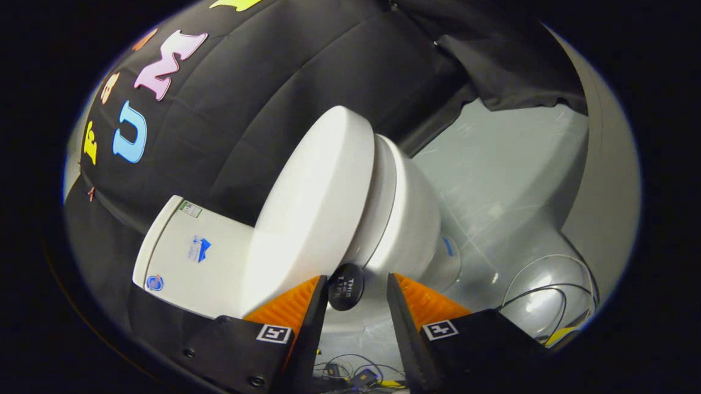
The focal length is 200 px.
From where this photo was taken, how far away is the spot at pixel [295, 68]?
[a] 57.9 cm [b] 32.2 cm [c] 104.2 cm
a

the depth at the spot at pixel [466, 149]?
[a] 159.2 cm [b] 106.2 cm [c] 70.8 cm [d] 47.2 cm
c

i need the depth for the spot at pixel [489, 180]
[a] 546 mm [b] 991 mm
a

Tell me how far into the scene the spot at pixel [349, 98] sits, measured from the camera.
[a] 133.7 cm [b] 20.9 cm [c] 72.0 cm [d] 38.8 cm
c

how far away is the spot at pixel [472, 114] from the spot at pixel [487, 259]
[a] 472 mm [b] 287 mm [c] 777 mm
c

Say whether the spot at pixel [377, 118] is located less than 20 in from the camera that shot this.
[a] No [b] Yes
a

